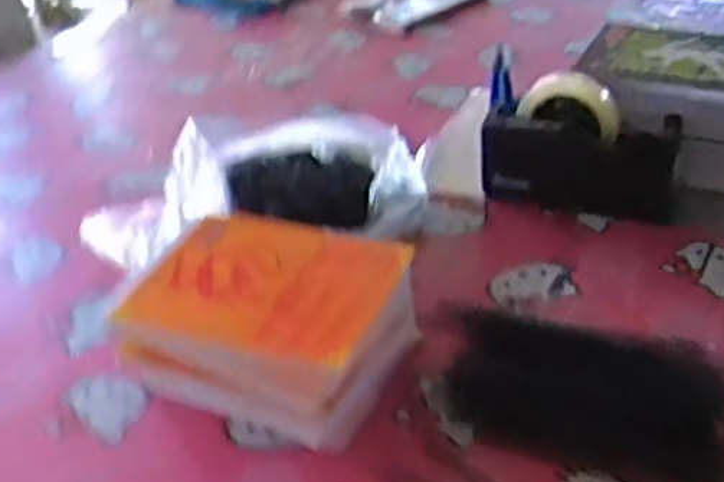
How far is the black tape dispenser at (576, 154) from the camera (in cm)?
85.6
